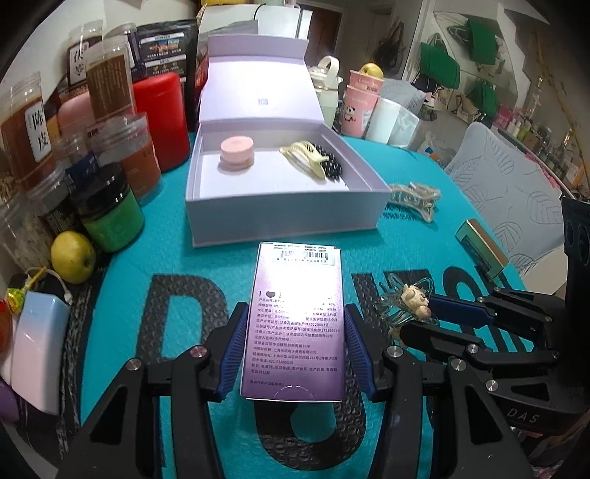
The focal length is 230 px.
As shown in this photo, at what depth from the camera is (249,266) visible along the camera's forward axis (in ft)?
0.700

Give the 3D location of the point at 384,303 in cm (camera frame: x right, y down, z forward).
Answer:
(6.0, 3.6, 13.8)

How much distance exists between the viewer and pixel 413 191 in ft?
0.993

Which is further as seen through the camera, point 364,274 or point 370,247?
point 370,247

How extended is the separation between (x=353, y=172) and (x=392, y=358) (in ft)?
0.931

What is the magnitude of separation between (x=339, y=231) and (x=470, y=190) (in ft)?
1.609

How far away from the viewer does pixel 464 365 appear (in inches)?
2.33

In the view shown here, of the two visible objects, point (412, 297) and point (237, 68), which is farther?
point (237, 68)

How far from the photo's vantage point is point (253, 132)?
1.141 feet

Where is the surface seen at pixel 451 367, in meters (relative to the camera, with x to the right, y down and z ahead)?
(0.059, 0.044, 0.061)

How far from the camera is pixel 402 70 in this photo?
134.8cm

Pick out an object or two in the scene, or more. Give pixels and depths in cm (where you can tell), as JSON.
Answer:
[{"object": "black beaded clip", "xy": [329, 164], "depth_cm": 32.7}, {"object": "open lilac box", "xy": [284, 210], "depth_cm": 21.6}, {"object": "yellow fruit", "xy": [72, 257]}, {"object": "slim purple carton", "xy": [297, 316], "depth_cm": 11.0}, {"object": "green-labelled pot", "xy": [110, 217], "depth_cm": 16.8}, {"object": "pink jar", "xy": [236, 151], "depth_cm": 29.0}]

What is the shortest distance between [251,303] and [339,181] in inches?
10.79

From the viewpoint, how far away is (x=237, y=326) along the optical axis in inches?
3.81

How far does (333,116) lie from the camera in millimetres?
472

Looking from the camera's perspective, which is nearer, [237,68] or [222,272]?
[222,272]

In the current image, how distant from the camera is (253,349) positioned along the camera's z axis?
99mm

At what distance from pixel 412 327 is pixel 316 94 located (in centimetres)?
47.7
